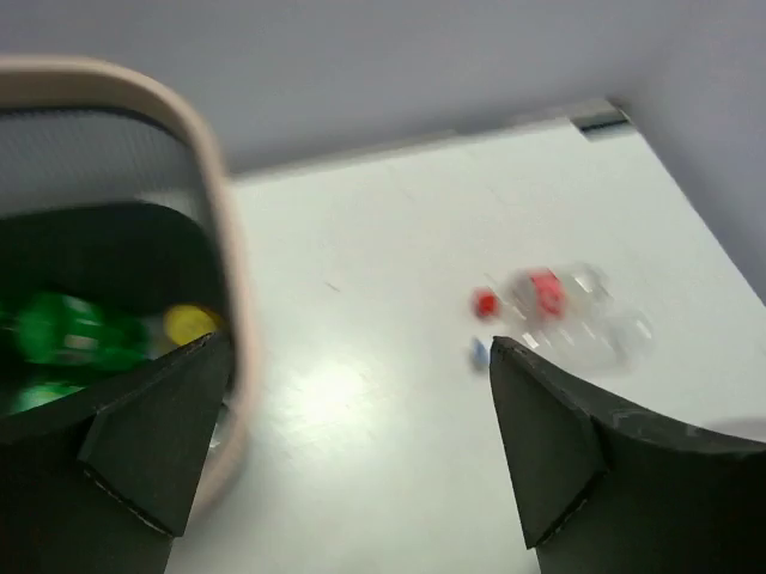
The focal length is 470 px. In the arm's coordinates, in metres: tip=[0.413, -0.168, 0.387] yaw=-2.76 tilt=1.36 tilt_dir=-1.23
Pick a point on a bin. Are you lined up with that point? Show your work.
Bin: at (117, 215)
Where the gripper would land, going straight down: (299, 470)
Gap right in the picture ≈ -0.154 m
Gap up in the picture ≈ 0.151 m
Picture right, in the arm's axes = (cos(yaw), sin(yaw)) = (cos(-2.76), sin(-2.76)) = (-0.928, -0.372)
Picture up, in the arm's axes = (-sin(yaw), cos(yaw)) = (0.372, -0.928)
Move = gap right · picture right + gap up · picture up = -0.154 · (-0.928, -0.372) + 0.151 · (0.372, -0.928) = (0.199, -0.083) m
Goal = tip + move = (0.413, -0.168) + (0.199, -0.083) = (0.612, -0.251) m
Length of the move = √(0.199² + (-0.083)²) = 0.216 m
Lined up (within 0.02 m)? 0.216 ≥ 0.02, so no
